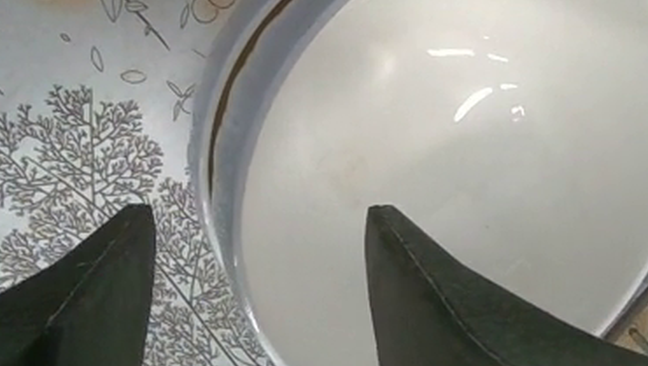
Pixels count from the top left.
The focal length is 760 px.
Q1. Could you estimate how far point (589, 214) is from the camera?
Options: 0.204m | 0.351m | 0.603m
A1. 0.204m

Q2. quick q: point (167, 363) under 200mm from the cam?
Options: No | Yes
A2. No

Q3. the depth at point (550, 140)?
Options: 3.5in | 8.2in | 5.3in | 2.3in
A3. 8.2in

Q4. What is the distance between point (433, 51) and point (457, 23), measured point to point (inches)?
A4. 0.4in.

